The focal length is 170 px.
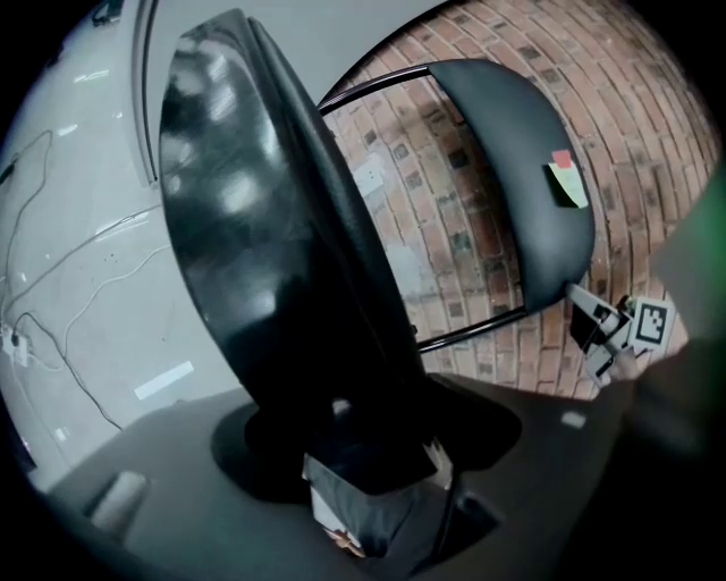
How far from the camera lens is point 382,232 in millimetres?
475

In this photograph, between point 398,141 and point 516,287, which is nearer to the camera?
point 516,287

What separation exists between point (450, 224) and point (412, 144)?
218mm

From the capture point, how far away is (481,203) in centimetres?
29.6

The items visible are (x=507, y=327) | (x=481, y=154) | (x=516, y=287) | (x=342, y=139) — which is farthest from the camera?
(x=342, y=139)

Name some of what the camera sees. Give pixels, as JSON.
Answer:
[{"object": "dark seat", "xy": [272, 283]}, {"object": "black frame tube", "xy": [477, 329]}, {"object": "backrest", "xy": [522, 170]}]

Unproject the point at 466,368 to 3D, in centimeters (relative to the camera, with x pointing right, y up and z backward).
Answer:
(30.0, -23.4, -44.3)

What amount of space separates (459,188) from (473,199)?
3.7 centimetres

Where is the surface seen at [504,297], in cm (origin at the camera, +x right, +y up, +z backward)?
(31.3, -1.8, -32.8)

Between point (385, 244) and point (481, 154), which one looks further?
point (385, 244)

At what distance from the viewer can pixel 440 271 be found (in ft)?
1.344

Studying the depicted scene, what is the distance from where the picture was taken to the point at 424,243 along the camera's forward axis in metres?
0.411

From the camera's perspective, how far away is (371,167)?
0.418m

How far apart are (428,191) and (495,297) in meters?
0.295

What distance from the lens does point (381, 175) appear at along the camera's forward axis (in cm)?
41.2

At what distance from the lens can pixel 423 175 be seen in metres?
0.348

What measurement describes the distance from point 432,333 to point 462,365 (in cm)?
13.9

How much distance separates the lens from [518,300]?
1.005ft
